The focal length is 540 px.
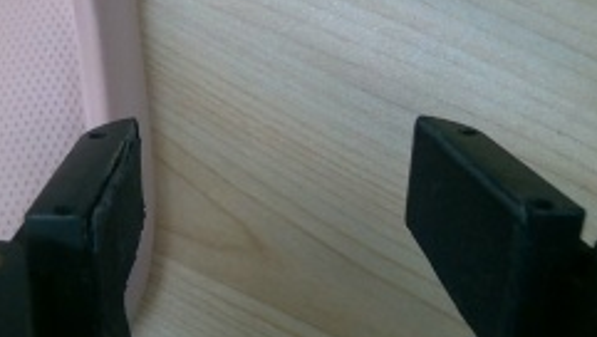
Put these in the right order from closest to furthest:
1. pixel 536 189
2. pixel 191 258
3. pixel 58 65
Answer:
pixel 536 189, pixel 58 65, pixel 191 258

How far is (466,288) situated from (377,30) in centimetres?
9.5

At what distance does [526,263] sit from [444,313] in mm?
83

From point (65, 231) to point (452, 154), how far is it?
5.8cm

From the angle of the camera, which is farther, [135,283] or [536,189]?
[135,283]

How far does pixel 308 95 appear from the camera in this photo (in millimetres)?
157

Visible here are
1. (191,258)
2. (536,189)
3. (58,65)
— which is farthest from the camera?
(191,258)

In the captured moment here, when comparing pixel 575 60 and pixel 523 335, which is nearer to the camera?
pixel 523 335

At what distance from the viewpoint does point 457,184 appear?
0.285 feet

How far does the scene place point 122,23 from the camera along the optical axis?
0.14 meters

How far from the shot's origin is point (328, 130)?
15.6cm

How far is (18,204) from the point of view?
0.12m

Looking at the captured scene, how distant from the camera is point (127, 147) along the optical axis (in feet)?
0.28

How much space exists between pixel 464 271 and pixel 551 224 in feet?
0.06

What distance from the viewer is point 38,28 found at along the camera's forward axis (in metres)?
0.13

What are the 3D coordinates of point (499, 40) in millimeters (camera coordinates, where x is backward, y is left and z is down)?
(-163, -58, -38)

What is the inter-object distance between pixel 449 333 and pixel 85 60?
0.12 metres

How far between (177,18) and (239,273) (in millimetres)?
77

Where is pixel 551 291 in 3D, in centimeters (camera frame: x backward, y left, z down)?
(-7.6, -3.3, 1.6)

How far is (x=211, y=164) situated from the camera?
0.499 feet

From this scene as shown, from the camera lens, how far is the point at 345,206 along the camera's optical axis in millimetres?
154

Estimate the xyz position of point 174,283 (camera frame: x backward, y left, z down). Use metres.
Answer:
(-0.148, 0.034, 0.031)
